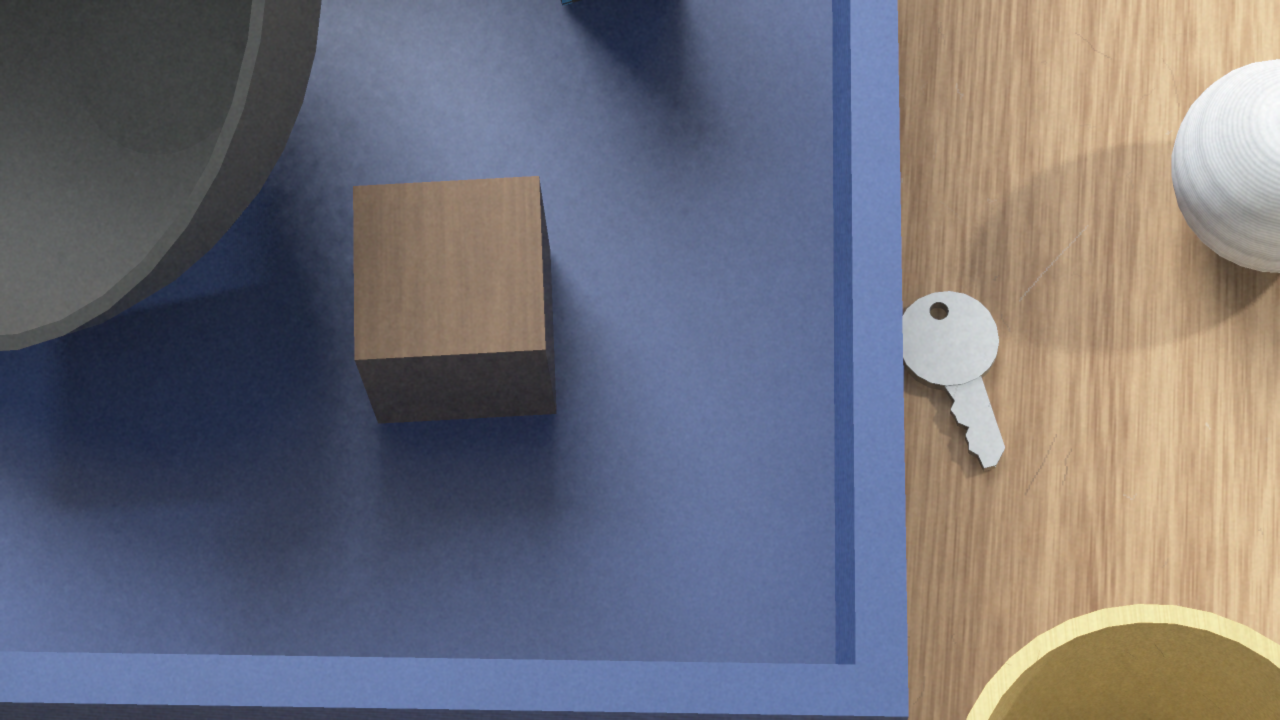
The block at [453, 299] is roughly 38 mm across.
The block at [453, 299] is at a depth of 484 mm.
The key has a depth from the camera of 515 mm.
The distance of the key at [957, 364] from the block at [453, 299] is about 106 mm.
